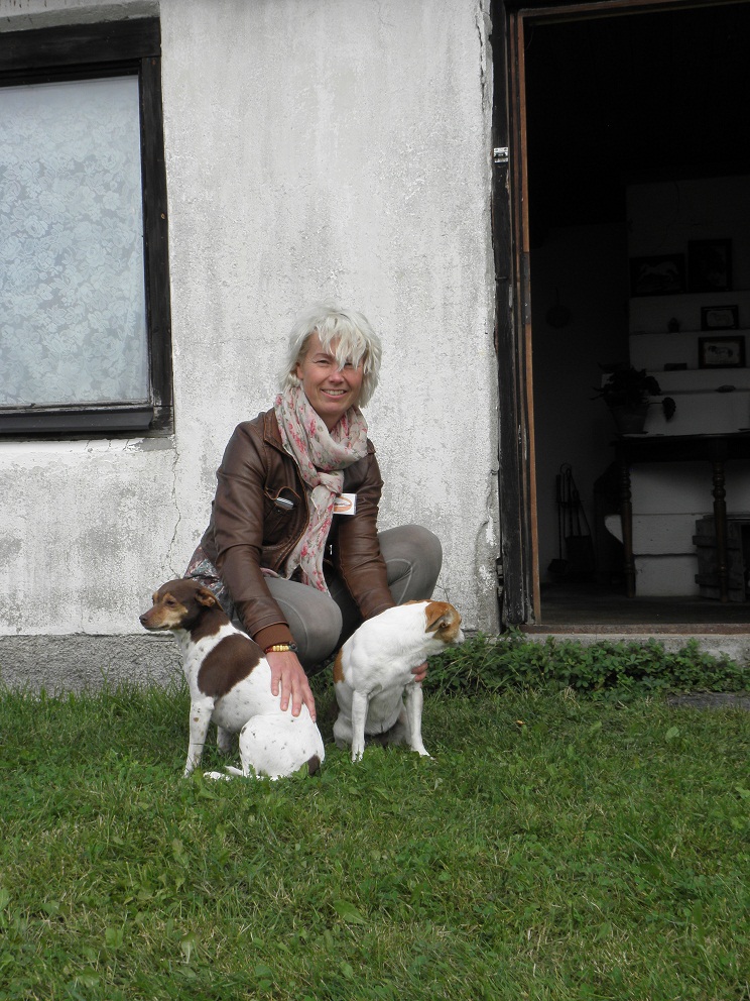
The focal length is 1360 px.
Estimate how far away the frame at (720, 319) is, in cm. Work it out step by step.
Edges: (700, 318), (739, 317)
Actual size ≈ 17.4 cm
Size in the image = √((739 − 700)² + (318 − 317)²) = 39 px
Depth = focal length × actual size / size in the image = 1360 × 17.4 / 39 = 606.8 cm
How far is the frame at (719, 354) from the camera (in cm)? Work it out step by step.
Edges: (697, 352), (745, 352)
Actual size ≈ 21.6 cm
Size in the image = 745 − 697 = 48 px
Depth = focal length × actual size / size in the image = 1360 × 21.6 / 48 = 612.0 cm
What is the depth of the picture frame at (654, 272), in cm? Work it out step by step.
Edges: (629, 274), (686, 274)
Actual size ≈ 25.8 cm
Size in the image = 686 − 629 = 57 px
Depth = focal length × actual size / size in the image = 1360 × 25.8 / 57 = 615.6 cm
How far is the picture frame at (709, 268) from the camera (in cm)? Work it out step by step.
Edges: (709, 239), (709, 292)
Actual size ≈ 24.2 cm
Size in the image = 292 − 239 = 53 px
Depth = focal length × actual size / size in the image = 1360 × 24.2 / 53 = 621.0 cm
